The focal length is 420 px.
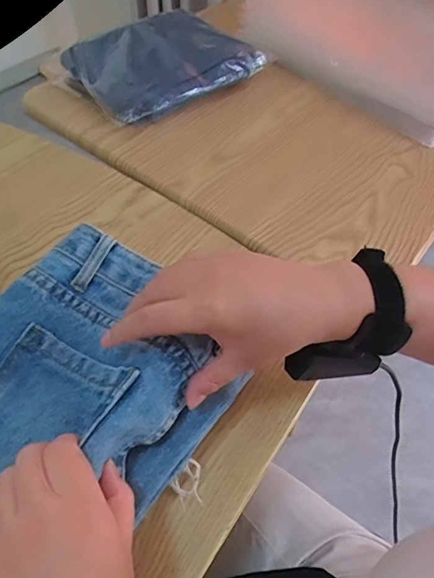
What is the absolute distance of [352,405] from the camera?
1115 millimetres

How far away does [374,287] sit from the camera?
27.1 cm

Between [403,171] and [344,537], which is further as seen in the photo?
[403,171]

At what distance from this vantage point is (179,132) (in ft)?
1.887

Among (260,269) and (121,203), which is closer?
(260,269)

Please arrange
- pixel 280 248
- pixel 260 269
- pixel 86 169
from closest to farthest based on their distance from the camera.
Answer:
pixel 260 269 < pixel 280 248 < pixel 86 169

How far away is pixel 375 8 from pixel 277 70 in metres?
0.206

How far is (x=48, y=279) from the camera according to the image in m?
0.347

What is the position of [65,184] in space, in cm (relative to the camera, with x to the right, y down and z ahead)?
(-18.6, -12.9, 51.8)

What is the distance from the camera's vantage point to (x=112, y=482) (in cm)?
26.1

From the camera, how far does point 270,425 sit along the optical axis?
363mm

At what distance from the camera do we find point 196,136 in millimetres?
572

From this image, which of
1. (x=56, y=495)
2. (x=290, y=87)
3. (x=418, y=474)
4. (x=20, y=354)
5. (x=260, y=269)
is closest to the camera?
(x=56, y=495)

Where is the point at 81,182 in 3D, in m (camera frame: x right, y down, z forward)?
(-0.168, -0.131, 0.520)

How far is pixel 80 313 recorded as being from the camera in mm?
347

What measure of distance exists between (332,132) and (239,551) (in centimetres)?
54.7

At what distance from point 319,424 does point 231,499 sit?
83.4cm

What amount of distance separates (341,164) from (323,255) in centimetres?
16.4

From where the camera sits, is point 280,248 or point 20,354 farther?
point 280,248

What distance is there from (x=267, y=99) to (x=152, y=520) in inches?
22.49

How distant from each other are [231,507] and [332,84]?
0.598 m

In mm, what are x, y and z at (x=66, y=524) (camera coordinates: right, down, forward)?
(-76, 120, 215)

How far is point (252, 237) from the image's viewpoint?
0.480 m
